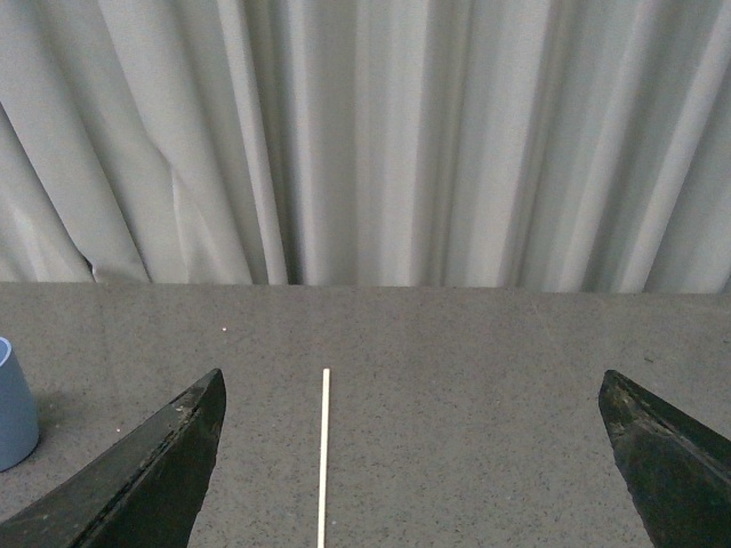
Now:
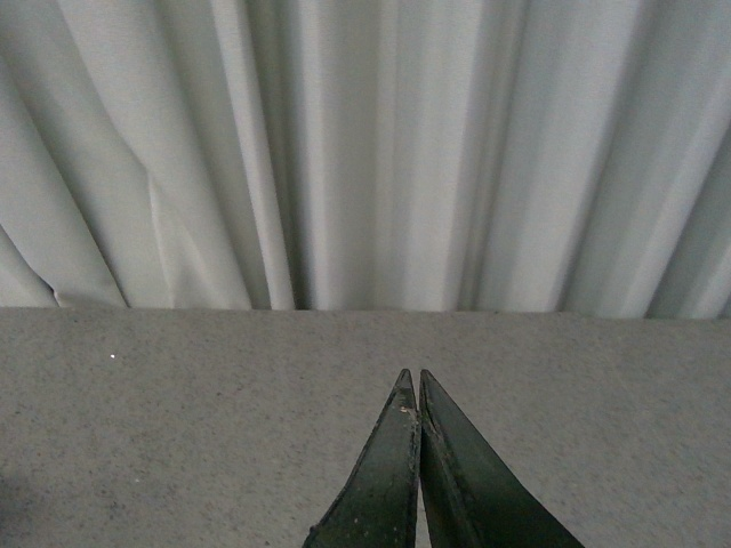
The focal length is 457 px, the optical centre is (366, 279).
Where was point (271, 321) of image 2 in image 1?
[268, 292]
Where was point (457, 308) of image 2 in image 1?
[423, 284]
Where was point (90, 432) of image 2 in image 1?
[125, 366]
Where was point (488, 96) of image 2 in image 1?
[437, 109]
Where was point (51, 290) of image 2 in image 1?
[91, 267]
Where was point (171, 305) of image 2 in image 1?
[187, 281]
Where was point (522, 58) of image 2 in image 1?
[466, 80]
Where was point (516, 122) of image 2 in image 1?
[465, 130]
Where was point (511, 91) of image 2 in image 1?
[459, 106]
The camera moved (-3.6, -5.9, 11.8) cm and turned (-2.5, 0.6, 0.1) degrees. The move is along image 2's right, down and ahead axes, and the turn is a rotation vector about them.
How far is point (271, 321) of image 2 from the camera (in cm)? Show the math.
Same point in image 1: (268, 292)
Lens distortion: small
Corrected for the turn = (268, 292) rotated by (2.5, -0.6, -0.1) degrees = (263, 272)
Disparity in y = 272 − 321 = -49 px
Pixels from centre = 272 − 279 = -7 px
Depth = (focal length × move down − pixels from centre × move ahead) / disparity = (457 × (-5.9) − (-7) × 11.8) / (-49) = (-2696.3 − (-82.6)) / (-49) = -2613.7 / (-49) = 53.3 cm
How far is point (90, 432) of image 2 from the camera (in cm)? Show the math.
Same point in image 1: (125, 366)
Lens distortion: small
Corrected for the turn = (125, 366) rotated by (2.5, -0.6, -0.1) degrees = (121, 346)
Disparity in y = 346 − 432 = -86 px
Pixels from centre = 346 − 279 = 67 px
Depth = (focal length × move down − pixels from centre × move ahead) / disparity = (457 × (-5.9) − 67 × 11.8) / (-86) = (-2696.3 − 790.6) / (-86) = -3486.9 / (-86) = 40.5 cm
